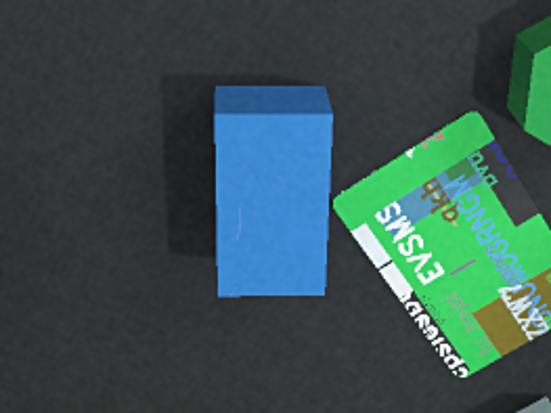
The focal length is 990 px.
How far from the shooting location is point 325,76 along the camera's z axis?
0.980ft

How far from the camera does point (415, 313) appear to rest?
33.4cm

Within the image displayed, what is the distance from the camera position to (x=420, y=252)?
324 millimetres

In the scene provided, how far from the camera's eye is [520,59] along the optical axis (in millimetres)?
290

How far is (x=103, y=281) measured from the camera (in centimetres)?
32.4
